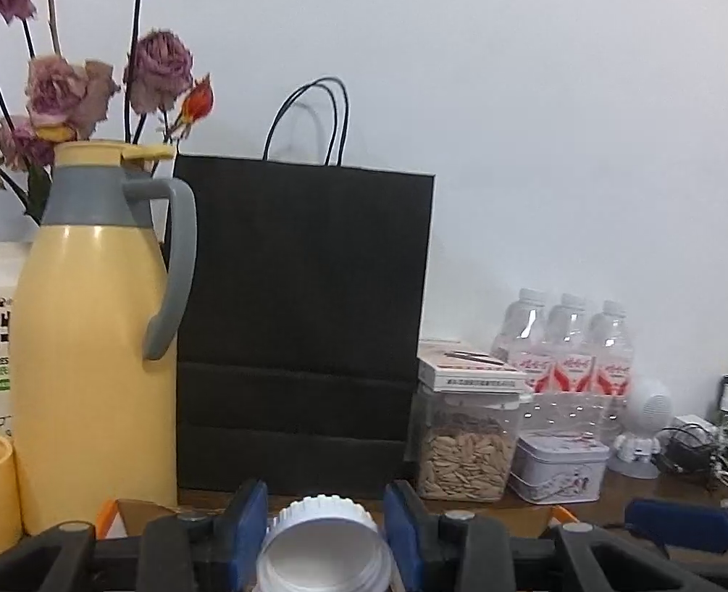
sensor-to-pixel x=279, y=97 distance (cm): 59.3
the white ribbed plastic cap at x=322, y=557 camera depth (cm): 13.8
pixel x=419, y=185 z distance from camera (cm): 50.5
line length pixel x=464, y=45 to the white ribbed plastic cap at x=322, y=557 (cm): 63.6
